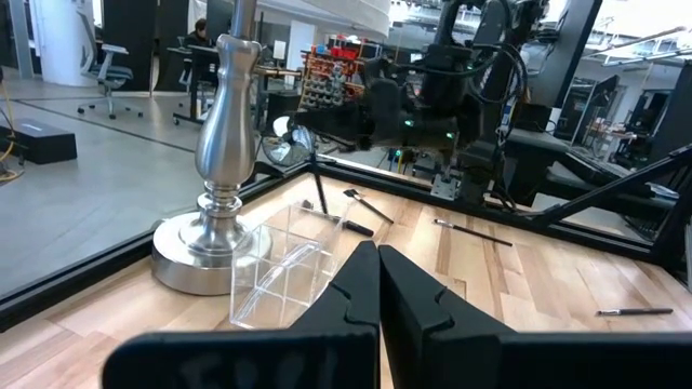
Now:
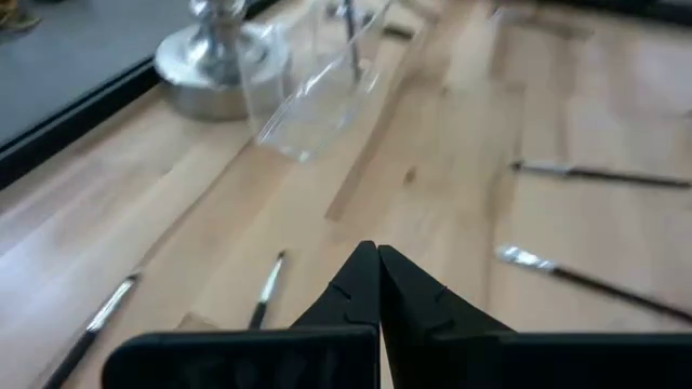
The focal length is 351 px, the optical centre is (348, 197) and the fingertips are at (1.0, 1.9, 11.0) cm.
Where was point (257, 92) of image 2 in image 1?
[239, 274]
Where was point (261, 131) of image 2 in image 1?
[235, 310]
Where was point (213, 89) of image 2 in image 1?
[198, 267]
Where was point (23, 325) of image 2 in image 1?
out of view
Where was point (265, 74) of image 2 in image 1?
[248, 259]
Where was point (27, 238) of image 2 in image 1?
out of view
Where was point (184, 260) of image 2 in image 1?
out of view
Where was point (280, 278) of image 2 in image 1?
out of view
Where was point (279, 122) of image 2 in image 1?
[252, 303]
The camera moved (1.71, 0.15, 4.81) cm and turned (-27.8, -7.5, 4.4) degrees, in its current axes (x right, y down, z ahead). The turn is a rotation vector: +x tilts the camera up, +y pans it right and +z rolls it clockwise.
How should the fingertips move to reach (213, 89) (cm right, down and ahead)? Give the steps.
In image 1: (198, 267)
Lens distortion: small
With the camera's turn undone = (198, 267) rotated by (27.8, 7.5, -4.4) degrees = (248, 103)
Disparity in x = 248 - 213 = 35 px
Pixels from centre = 248 - 348 = -100 px
Depth = (focal length · move right - pixels from centre · move ahead) / disparity = (351 · 1.71 - (-100) · 4.81) / 35 = (600.21 - (-481)) / 35 = 1081.21 / 35 = 30.9 cm
Right of the camera = (x - centre x) · depth / focal length = (213 - 348) · 30.9 / 351 = -11.9 cm
Down from the camera = (y - centre y) · depth / focal length = (89 - 197) · 30.9 / 351 = -9.5 cm
Offset = (right, down, depth) - fingertips = (-11.9, -9.5, 30.9) - (1.0, 1.9, 11.0) = (-12.9, -11.4, 19.9) cm
Between the fingers? no
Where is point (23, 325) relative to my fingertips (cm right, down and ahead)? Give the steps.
In image 1: out of view, so can't triangulate
Depth by eye ≈ 19.6 cm
Right of the camera ≈ -18.4 cm
Down from the camera ≈ 7.2 cm
Offset = (right, down, depth) - fingertips = (-18.4, 7.2, 19.6) - (1.0, 1.9, 11.0) = (-19.4, 5.3, 8.6) cm
Between the fingers? no
